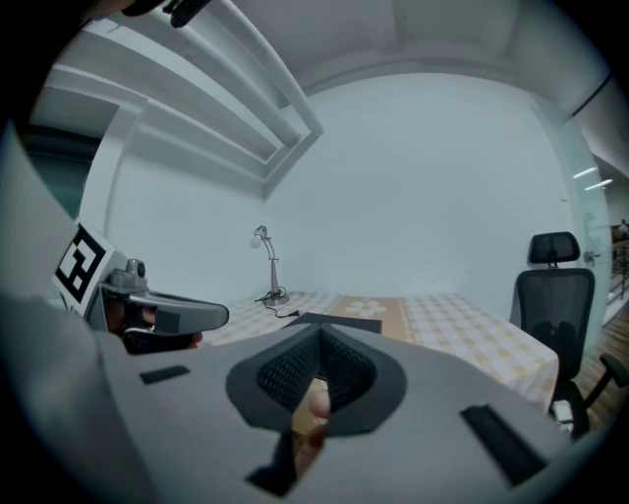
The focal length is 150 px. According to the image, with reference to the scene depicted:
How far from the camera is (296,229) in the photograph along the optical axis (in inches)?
38.33

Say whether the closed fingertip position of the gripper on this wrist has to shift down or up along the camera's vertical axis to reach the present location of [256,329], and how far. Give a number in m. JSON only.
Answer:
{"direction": "down", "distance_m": 0.233}

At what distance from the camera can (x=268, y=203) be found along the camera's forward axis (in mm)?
1077

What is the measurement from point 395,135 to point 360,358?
1099mm

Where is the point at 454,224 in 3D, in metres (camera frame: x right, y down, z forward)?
(0.707, -0.132, 0.605)

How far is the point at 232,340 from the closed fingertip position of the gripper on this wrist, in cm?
45.5

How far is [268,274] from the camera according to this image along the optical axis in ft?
3.550

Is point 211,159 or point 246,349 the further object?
point 211,159

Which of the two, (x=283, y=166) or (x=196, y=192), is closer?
(x=196, y=192)

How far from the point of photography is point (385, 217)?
2.468 ft

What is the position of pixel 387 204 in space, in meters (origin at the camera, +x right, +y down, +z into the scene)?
(0.377, -0.252, 0.747)

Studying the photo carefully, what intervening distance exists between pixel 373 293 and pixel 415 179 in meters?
0.673

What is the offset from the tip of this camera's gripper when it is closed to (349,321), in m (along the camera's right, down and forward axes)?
(0.079, 0.113, 0.216)

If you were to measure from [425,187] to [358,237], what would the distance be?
467 millimetres

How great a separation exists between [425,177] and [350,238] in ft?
1.799

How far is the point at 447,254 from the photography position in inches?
24.43

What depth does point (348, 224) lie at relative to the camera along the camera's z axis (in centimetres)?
83.4

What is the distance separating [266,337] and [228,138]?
127.7 cm

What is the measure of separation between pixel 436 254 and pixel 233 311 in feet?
3.509

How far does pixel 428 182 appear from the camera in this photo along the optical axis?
0.654 m

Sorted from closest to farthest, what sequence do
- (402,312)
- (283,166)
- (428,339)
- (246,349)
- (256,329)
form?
(246,349), (428,339), (256,329), (402,312), (283,166)

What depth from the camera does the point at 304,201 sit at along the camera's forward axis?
953 mm

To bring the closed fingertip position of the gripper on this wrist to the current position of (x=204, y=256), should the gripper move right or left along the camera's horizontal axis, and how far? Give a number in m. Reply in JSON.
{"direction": "left", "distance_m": 0.603}

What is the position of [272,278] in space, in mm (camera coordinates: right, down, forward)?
(-257, 155, 797)

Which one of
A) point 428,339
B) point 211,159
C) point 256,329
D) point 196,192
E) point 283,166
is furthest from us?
point 283,166

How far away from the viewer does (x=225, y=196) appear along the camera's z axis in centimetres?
81.2
